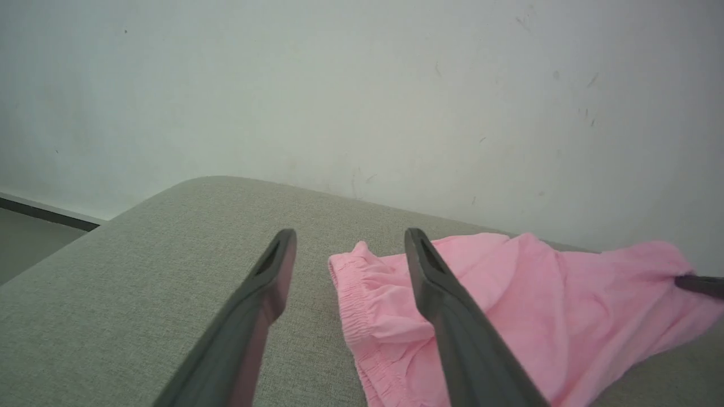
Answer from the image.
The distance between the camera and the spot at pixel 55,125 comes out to 69.7cm.
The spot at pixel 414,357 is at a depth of 20.3cm.
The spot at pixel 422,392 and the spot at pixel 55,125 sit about 104.2cm from each other.
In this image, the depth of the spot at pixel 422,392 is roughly 19.1cm.
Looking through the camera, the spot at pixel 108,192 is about 77.7cm away.
